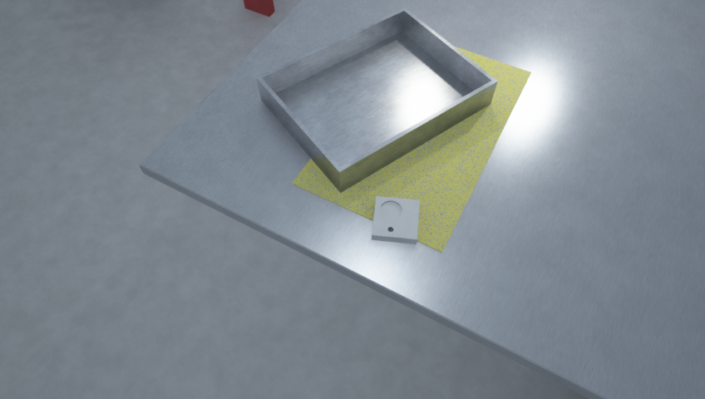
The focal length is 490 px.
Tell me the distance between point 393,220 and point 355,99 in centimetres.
28.4
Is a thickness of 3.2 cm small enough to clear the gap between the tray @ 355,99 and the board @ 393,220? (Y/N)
Y
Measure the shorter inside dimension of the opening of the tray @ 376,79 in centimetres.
25.4
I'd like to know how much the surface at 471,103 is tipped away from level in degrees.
90
